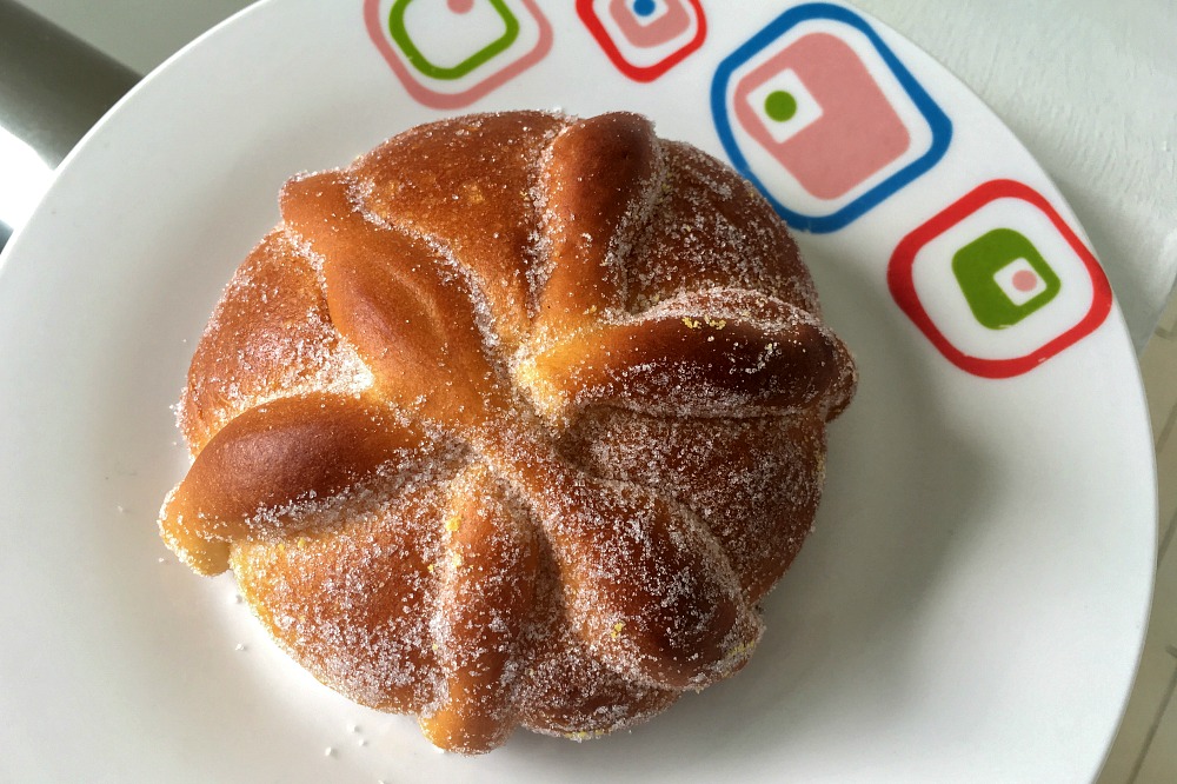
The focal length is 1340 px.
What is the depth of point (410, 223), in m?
0.241
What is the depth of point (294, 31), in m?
0.296
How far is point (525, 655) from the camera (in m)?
0.233
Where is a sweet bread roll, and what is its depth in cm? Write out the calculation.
Position in the image: (513, 423)
Endpoints: (188, 564), (810, 291)
Size in the image = sqrt((810 - 188)**2 + (564 - 291)**2) = 679 px
True size ~ 11.8 cm
Distance from the camera = focal length * true size / size in the image = 1340 * 11.8 / 679 = 23.3 cm
